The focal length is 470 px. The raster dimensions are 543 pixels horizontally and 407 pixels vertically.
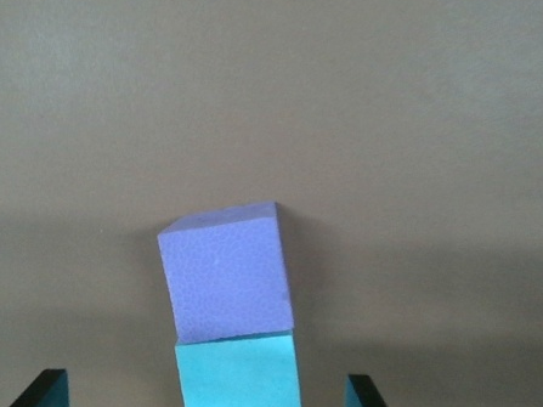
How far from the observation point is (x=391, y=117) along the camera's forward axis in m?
0.28

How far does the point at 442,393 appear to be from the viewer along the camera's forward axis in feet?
0.99

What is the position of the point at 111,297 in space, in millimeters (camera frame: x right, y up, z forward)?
(-104, -61, 297)

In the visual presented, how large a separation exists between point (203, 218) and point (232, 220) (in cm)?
3.5

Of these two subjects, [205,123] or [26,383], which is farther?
[26,383]

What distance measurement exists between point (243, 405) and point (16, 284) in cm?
17.2

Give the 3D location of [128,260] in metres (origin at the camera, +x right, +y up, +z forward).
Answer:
(-0.092, -0.037, 0.294)

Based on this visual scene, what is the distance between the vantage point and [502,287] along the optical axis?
0.962 ft

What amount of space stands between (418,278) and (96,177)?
209mm

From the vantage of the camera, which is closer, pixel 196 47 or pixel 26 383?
pixel 196 47

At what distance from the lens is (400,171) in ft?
0.94

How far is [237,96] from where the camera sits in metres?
0.28

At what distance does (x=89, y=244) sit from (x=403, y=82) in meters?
0.22

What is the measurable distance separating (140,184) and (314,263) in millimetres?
118

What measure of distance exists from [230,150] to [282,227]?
0.06 m

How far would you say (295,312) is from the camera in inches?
11.69

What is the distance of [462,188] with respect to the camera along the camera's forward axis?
0.29 meters

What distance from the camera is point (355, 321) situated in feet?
0.97

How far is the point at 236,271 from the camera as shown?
0.23 metres

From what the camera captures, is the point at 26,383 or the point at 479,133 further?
the point at 26,383

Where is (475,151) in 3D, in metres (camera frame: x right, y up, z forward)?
(0.118, 0.030, 0.284)
